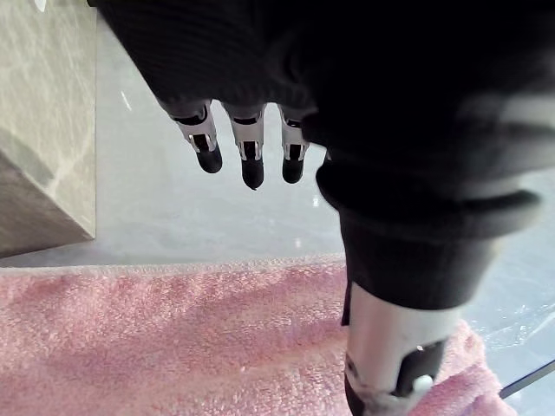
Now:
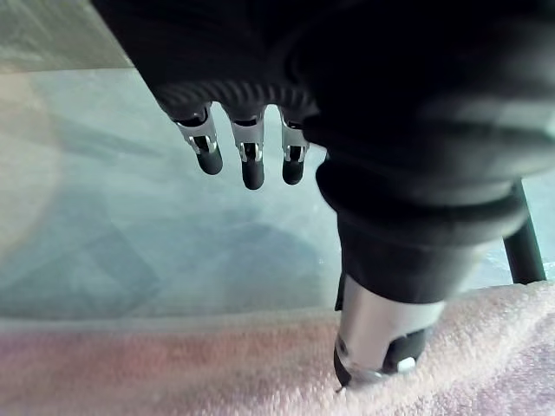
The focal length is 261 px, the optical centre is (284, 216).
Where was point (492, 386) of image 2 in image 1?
out of view
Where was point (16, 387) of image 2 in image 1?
out of view
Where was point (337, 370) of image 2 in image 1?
on the gripper
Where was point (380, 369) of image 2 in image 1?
on the gripper
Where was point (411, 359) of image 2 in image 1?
on the gripper
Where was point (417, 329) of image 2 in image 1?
on the gripper
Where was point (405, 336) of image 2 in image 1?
on the gripper
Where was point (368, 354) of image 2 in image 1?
on the gripper
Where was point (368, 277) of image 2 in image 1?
on the gripper
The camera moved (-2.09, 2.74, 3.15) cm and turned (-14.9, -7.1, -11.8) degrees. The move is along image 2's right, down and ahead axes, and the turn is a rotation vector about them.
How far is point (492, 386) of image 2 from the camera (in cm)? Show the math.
In image 1: out of view, so can't triangulate
Estimated depth ≈ 13.0 cm
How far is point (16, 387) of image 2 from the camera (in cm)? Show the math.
In image 1: out of view, so can't triangulate
Estimated depth ≈ 12.2 cm
